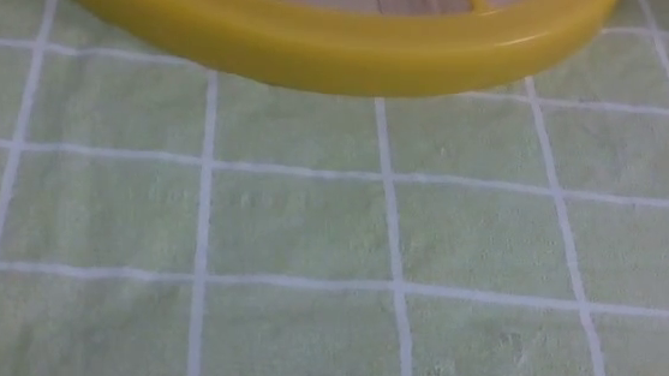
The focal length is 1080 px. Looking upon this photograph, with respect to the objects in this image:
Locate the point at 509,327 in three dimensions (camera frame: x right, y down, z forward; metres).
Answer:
(0.042, 0.033, 0.259)

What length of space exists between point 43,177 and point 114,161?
0.058ft

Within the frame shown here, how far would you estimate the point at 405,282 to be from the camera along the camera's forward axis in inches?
10.33

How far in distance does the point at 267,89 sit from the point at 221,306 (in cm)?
7.8

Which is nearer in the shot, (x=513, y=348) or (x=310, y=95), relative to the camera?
(x=513, y=348)

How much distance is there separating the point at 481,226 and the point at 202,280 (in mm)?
75

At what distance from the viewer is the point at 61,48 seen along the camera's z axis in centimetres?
30.1

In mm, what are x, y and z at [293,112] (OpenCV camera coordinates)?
(-11, -21, 299)

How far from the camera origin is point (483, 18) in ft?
1.034

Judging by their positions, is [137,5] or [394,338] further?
[137,5]

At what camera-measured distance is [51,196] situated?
10.35 inches

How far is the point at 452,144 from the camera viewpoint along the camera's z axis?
0.986 ft

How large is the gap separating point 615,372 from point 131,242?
119 millimetres

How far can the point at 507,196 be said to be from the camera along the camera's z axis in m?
0.291

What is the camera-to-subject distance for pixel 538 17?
1.057 ft

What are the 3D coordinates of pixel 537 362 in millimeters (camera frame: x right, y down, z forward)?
(48, 41, 253)

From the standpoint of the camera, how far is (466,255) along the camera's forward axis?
0.894 ft

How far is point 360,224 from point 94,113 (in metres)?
0.076

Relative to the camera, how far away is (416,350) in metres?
0.249

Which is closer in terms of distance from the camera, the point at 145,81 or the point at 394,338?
the point at 394,338

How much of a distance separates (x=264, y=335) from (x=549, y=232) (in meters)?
0.085
